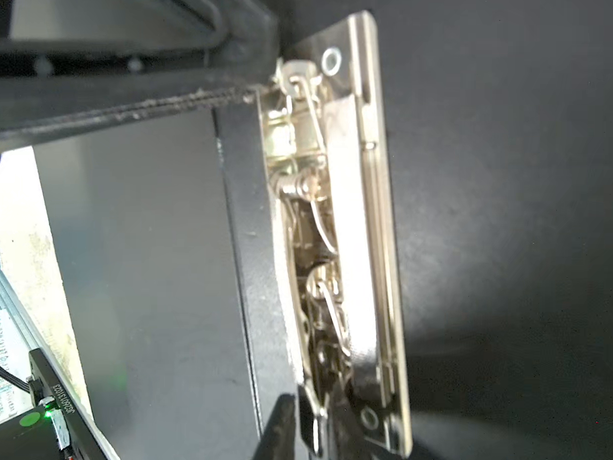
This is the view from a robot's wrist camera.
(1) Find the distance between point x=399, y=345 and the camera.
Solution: ~89 mm
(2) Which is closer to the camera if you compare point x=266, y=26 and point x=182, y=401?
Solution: point x=266, y=26
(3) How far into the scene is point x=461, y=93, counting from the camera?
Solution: ~63 mm
